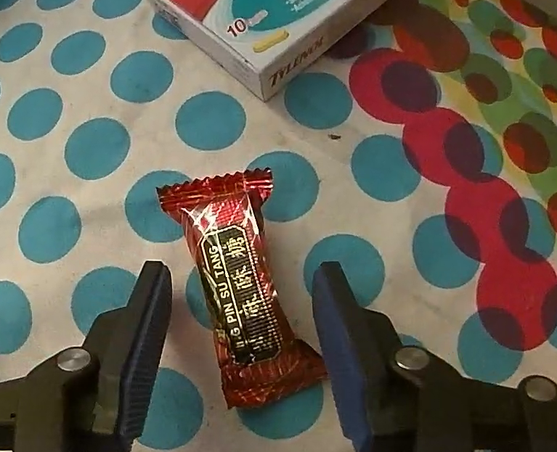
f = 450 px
- What's the range from the camera to the surface at (369, 128) in m?
= 0.149
- distance from the surface at (9, 214) to the surface at (369, 128) in m?
= 0.128
- what's the real distance the surface at (529, 50) to the surface at (33, 104)
Measure in m.
= 0.212
- the depth at the surface at (33, 104) in m?
= 0.149
- Please report the distance between the lens and the surface at (304, 437). Measure in m.
= 0.115
- The surface at (529, 50) or the surface at (9, 214): which one is farther away from the camera?
= surface at (529, 50)
